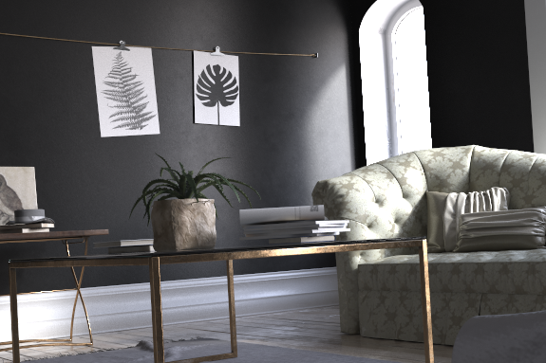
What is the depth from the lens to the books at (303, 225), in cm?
325.8
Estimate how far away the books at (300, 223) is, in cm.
325.0
